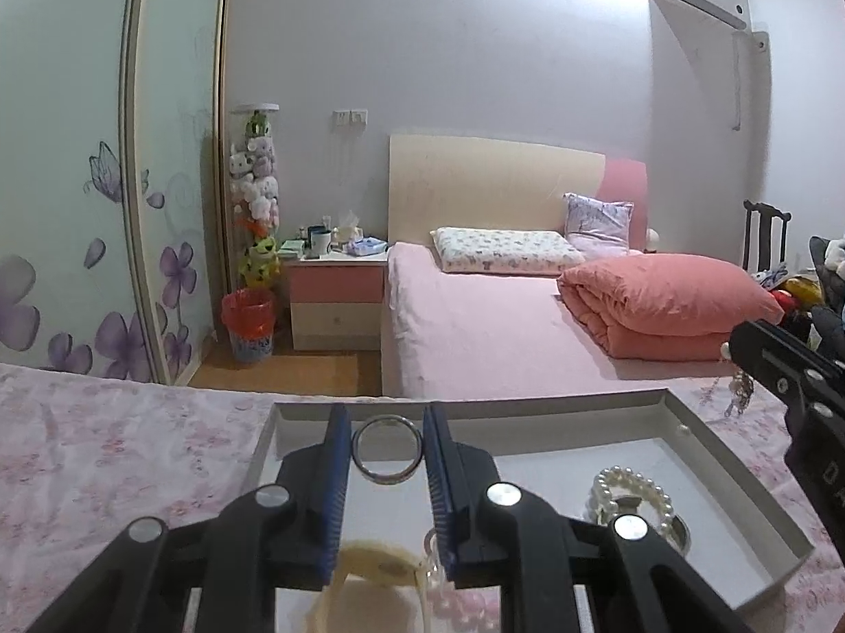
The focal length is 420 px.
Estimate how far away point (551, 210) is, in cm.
205.9
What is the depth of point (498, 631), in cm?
15.6
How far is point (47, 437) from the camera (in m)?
0.261
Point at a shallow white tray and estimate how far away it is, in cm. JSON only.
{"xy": [551, 446], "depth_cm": 29.2}
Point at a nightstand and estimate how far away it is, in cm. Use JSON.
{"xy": [338, 291], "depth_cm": 190.7}
